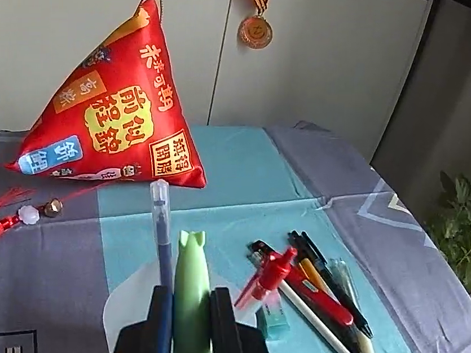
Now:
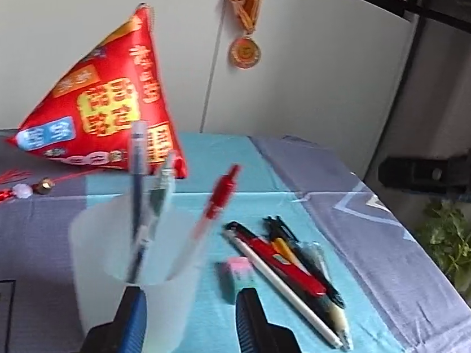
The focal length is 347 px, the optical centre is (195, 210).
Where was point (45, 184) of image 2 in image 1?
[53, 206]
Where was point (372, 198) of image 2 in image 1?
[393, 198]
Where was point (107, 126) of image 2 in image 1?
[118, 141]
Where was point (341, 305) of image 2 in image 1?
[369, 334]
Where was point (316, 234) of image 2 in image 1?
[340, 249]
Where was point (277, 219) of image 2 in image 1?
[303, 234]
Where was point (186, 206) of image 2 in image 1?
[209, 223]
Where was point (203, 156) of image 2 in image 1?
[219, 157]
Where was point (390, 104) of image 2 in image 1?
[402, 82]
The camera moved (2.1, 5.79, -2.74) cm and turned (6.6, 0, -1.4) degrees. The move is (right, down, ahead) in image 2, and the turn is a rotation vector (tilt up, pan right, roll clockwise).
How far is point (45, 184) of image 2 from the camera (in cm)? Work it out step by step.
Match in image 1: (53, 206)
Lens distortion: too large to triangulate
Estimated depth ≈ 34.5 cm
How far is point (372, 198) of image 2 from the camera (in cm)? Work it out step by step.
Match in image 1: (393, 198)
Lens distortion: too large to triangulate
Estimated depth ≈ 46.0 cm
